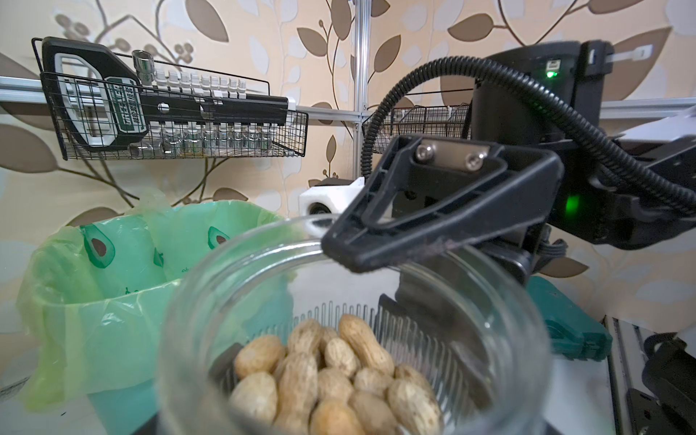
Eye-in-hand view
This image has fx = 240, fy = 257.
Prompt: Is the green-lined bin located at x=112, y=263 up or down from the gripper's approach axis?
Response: Down

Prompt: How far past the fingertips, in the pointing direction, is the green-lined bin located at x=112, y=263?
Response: 18 cm

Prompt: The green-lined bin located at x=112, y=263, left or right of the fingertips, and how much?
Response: Left 29 cm

